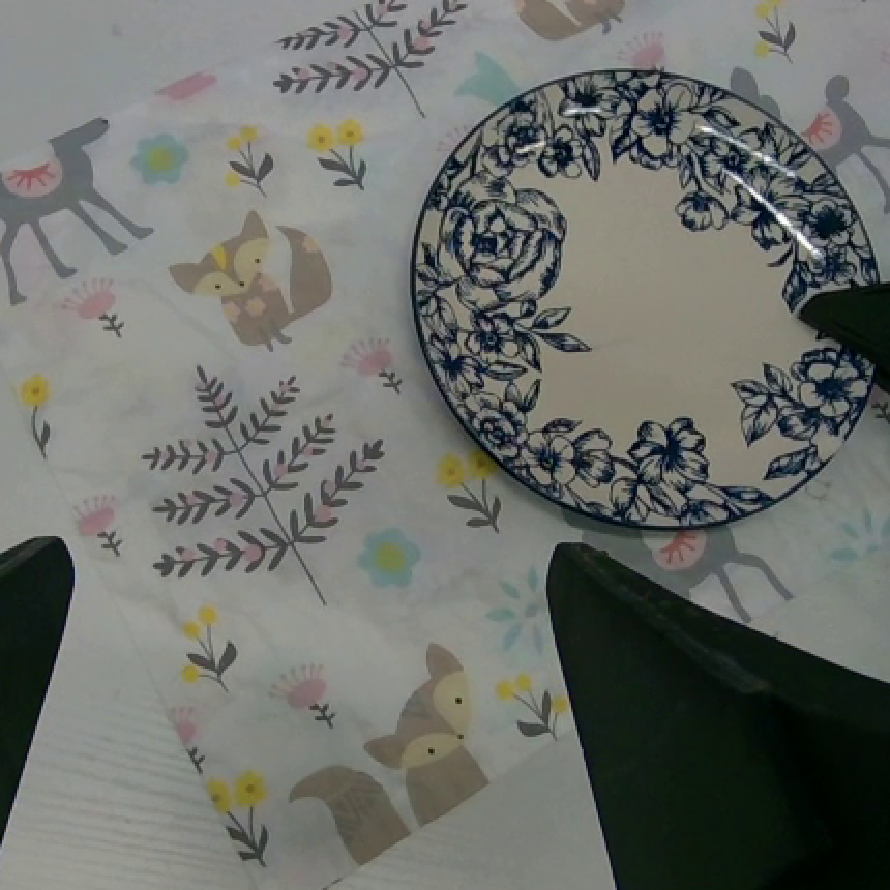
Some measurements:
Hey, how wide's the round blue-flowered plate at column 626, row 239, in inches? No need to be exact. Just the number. 7
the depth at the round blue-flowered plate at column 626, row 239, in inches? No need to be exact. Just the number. 15
